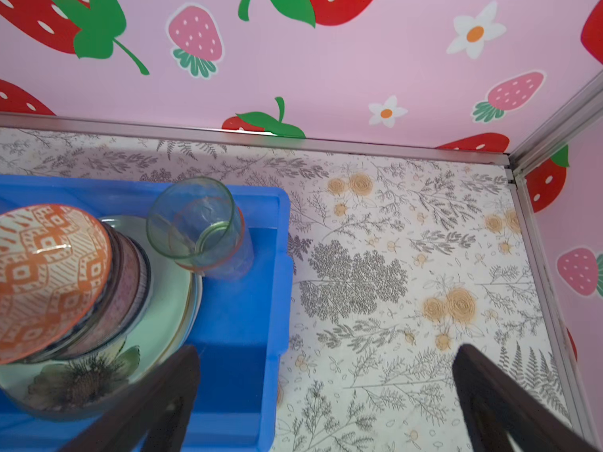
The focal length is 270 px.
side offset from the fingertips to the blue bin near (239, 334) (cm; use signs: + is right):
-11
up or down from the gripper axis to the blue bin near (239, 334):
down
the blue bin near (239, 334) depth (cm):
34
